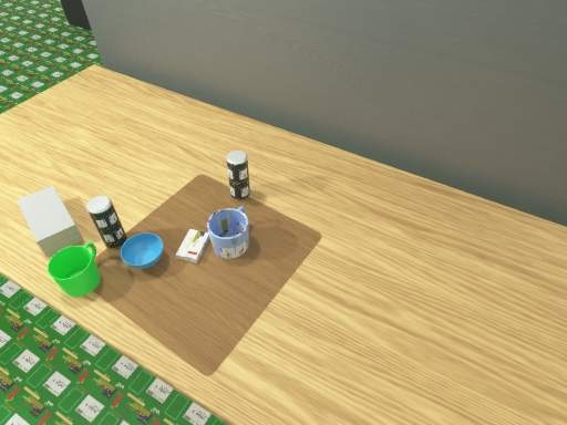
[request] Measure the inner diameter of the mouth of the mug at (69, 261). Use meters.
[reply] 0.086
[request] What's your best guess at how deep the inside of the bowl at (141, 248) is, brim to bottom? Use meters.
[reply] 0.037
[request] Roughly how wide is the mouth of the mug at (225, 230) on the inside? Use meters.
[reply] 0.086
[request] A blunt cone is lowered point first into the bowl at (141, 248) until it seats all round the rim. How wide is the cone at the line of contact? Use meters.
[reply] 0.091
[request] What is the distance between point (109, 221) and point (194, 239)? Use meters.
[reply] 0.194
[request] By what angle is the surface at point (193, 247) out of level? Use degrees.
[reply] 0
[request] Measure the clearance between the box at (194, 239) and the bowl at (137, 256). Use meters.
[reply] 0.031
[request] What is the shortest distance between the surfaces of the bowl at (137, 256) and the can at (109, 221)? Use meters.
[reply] 0.030
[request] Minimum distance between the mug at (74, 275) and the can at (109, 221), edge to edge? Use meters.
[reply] 0.025
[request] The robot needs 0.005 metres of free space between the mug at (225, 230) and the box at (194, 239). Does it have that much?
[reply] yes
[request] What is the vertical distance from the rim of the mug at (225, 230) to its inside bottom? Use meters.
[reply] 0.074
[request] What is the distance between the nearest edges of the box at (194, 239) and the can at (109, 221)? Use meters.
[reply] 0.139
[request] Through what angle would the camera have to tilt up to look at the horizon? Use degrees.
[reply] 47
